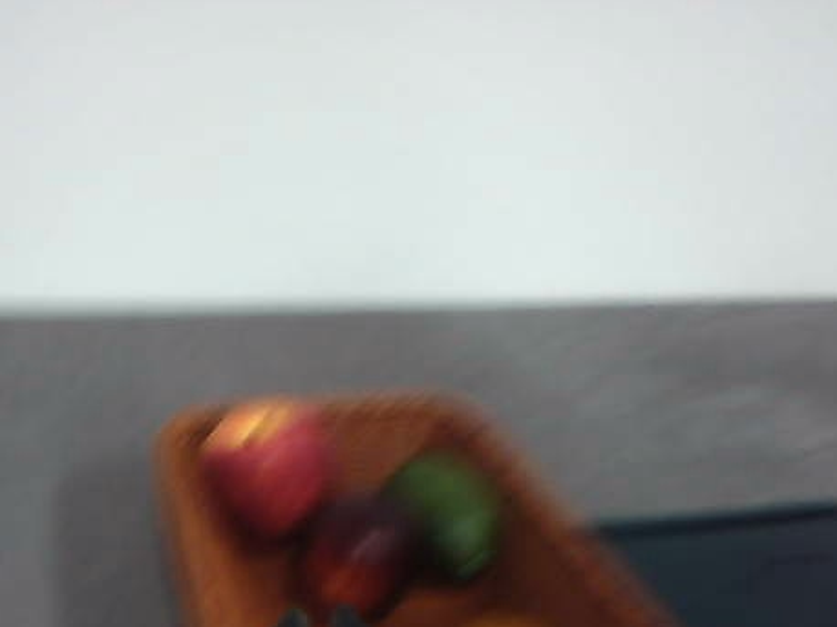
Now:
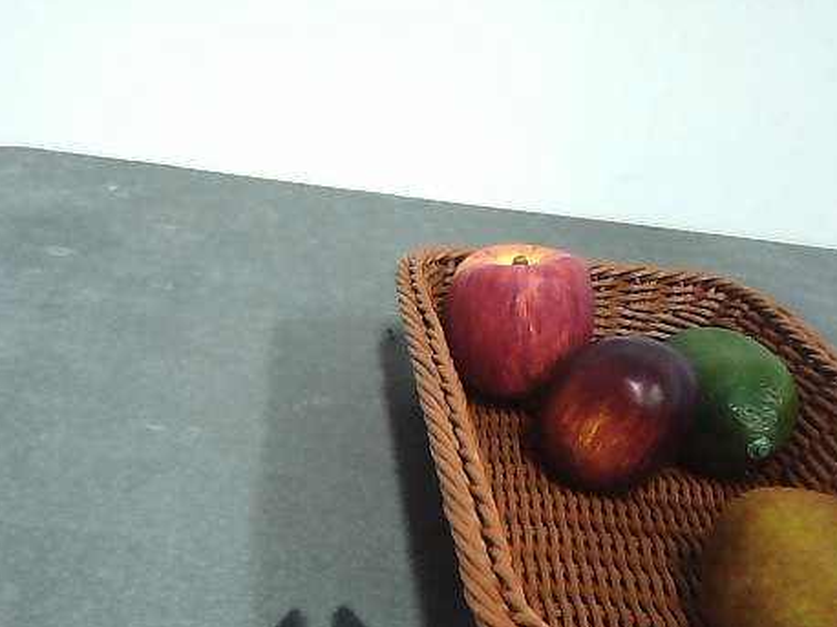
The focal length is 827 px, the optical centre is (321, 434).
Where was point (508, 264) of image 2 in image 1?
[251, 435]
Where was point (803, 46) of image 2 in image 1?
[487, 144]
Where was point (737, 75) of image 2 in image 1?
[438, 173]
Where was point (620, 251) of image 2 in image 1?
[366, 339]
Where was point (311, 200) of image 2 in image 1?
[75, 327]
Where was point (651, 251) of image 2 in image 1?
[393, 334]
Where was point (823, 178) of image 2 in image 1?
[524, 246]
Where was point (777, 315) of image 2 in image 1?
[481, 429]
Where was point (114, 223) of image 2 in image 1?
out of view
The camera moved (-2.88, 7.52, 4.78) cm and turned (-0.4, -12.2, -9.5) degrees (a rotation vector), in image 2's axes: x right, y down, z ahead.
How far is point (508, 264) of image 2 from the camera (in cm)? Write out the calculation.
Match in image 1: (251, 435)
Lens distortion: small
With the camera's turn undone = (251, 435) rotated by (0.4, 12.2, 9.5) degrees = (428, 432)
Shift in y = 432 - 264 = 168 px
Pixels from centre = 432 - 434 = -2 px
Depth = (focal length · move down - pixels from centre · move ahead) / shift = (827 · 7.52 - (-2) · 4.78) / 168 = (6219.04 - (-9.56)) / 168 = 6228.6 / 168 = 37.1 cm
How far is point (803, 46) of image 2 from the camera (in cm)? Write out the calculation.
Match in image 1: (487, 144)
Lens distortion: small
With the camera's turn undone = (487, 144) rotated by (0.4, 12.2, 9.5) degrees = (733, 164)
Shift in y = 164 - 46 = 118 px
Pixels from centre = 164 - 434 = -270 px
Depth = (focal length · move down - pixels from centre · move ahead) / shift = (827 · 7.52 - (-270) · 4.78) / 118 = (6219.04 - (-1290.6)) / 118 = 7509.64 / 118 = 63.6 cm
